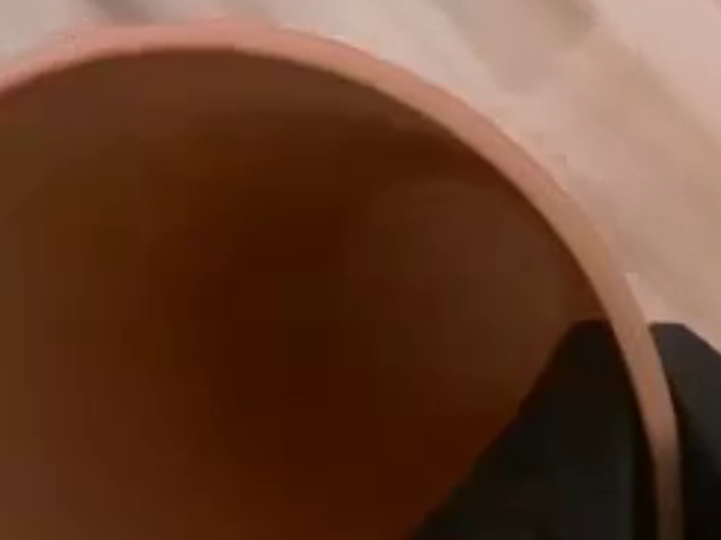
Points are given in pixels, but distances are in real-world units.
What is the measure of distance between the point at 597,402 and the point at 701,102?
0.472ft

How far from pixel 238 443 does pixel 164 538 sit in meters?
0.019

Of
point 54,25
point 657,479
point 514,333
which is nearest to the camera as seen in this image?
point 657,479

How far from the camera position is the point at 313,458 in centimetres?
16.1

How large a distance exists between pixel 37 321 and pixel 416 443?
0.216 ft

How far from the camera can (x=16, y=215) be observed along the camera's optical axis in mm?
118

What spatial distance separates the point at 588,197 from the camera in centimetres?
21.6

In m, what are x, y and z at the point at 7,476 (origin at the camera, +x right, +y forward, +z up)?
(-0.041, 0.126, -0.024)

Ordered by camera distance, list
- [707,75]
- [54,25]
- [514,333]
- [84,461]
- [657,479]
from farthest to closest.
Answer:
[54,25], [707,75], [514,333], [84,461], [657,479]

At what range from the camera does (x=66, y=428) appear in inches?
5.26

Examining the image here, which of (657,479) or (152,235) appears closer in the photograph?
(657,479)

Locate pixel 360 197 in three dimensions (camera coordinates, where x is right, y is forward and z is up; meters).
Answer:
(0.001, 0.155, 0.012)

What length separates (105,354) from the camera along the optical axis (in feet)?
0.453

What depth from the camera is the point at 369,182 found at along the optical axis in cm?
15.2

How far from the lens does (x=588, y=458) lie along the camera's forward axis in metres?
0.071

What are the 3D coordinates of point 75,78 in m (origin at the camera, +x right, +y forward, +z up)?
(-0.027, 0.099, 0.019)

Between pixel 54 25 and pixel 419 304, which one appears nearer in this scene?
pixel 419 304

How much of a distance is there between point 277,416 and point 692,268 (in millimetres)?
100

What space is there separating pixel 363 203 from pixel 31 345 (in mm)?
53

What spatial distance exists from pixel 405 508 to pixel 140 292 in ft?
0.186

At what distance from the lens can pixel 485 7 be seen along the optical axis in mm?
227

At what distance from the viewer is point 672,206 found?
207 millimetres
